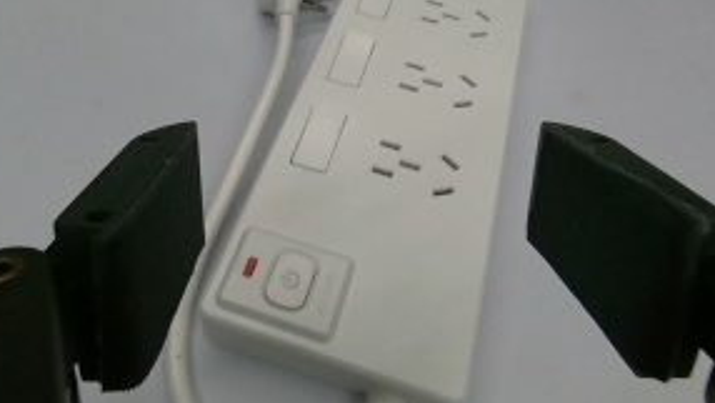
How wide is the button at 293,274, so I know how far to open the claw (cm)? Just the number.
1.3
Tell me the distance from the viewpoint to the white power strip at 346,294. Report lengths in cm. Just the number.
17.6
How long is the button at 293,274 in actual size (cm)? Just the number.
1.9
What is the distance between the camera and the button at 293,274 (cm)? Just the number.
17.6
